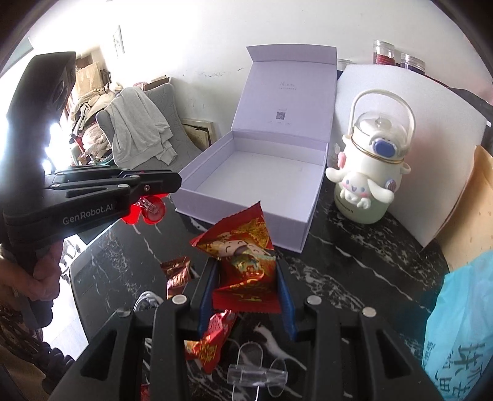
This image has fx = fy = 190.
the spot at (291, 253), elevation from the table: 0.0 cm.
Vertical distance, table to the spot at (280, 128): 7.3 cm.
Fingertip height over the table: 10.3 cm.
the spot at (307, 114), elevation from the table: 10.3 cm.
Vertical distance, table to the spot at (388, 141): 14.8 cm.
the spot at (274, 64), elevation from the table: 20.9 cm.
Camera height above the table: 22.1 cm.
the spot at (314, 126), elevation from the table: 8.5 cm.
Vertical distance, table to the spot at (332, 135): 6.8 cm.
